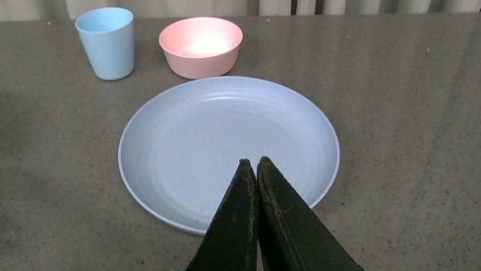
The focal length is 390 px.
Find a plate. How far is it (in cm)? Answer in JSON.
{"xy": [184, 144], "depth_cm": 42.9}
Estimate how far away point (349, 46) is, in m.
0.62
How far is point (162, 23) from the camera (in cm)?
70.2
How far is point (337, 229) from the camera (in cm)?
34.7
